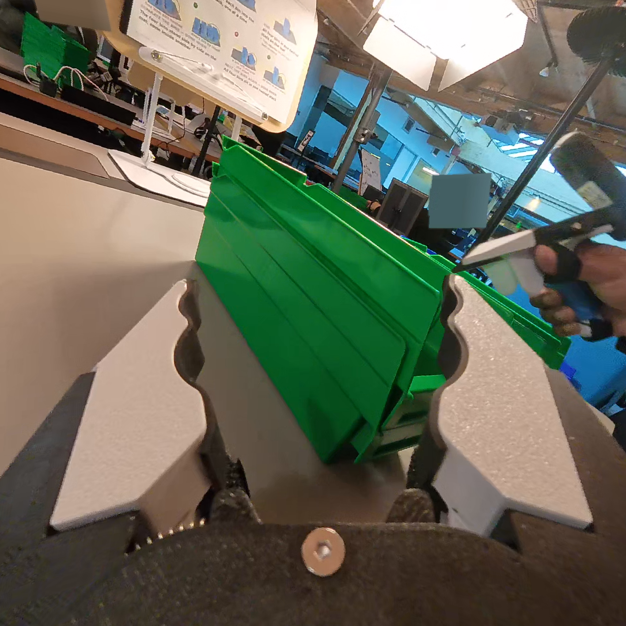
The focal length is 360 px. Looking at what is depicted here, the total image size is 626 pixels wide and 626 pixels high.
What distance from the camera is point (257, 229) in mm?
292

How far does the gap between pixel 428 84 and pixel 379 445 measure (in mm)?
884

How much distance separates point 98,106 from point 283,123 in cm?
121.4

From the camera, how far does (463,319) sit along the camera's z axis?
103 mm

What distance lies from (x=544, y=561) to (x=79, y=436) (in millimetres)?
84

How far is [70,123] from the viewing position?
1460 millimetres

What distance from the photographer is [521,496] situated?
6.0 centimetres

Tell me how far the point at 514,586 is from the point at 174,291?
0.111 metres

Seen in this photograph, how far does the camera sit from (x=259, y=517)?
176 millimetres

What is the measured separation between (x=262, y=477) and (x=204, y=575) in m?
0.157

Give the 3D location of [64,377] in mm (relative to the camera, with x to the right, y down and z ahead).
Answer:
(-131, 35, 192)

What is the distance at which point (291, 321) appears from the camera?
0.254 m

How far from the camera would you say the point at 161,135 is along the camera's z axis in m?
1.673

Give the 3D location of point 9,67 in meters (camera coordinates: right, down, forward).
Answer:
(-1.111, -0.898, 1.333)

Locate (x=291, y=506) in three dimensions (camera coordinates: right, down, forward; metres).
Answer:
(-0.011, 0.102, 0.188)

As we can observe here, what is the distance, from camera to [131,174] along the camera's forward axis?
1.709 feet

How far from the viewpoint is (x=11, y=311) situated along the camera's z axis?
213 mm
